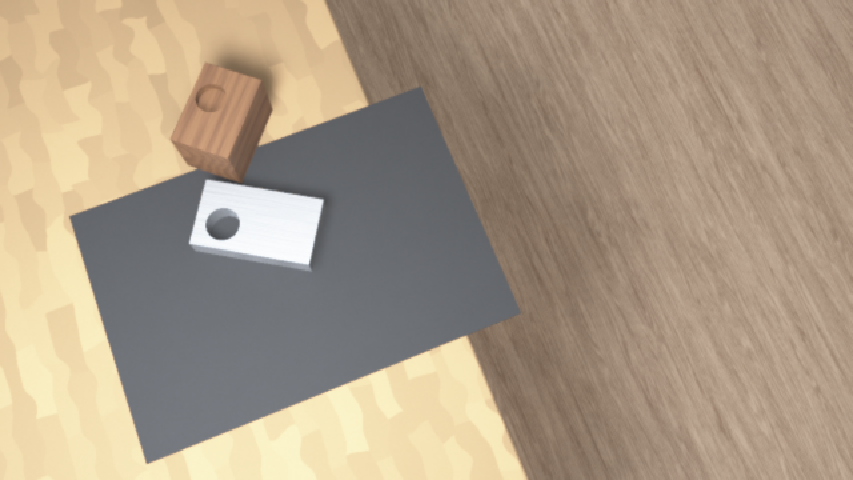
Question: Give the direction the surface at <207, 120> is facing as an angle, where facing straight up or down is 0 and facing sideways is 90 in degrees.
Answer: 0°

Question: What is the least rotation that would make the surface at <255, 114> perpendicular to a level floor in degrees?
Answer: 1°

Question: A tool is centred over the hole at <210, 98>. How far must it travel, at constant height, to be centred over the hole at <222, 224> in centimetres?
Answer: 12.2cm

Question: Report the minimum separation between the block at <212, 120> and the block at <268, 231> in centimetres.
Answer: 1.1cm

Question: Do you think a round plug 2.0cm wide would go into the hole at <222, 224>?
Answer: yes

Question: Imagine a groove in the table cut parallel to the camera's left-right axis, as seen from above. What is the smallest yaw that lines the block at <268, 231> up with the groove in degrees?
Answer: 10°

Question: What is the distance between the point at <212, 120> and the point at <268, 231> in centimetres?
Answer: 12.6cm

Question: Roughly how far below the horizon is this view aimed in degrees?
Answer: 74°

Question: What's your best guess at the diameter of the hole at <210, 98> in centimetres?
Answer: 3.2cm

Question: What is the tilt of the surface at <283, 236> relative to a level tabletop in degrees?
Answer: 0°

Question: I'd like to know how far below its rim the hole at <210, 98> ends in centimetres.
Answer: 1.2cm

